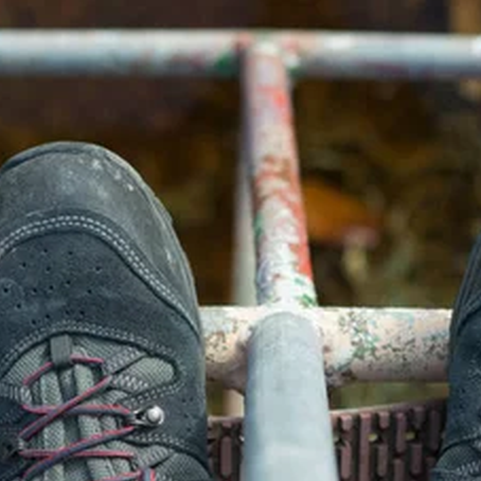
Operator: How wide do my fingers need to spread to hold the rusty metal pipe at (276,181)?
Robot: ~2.2 cm
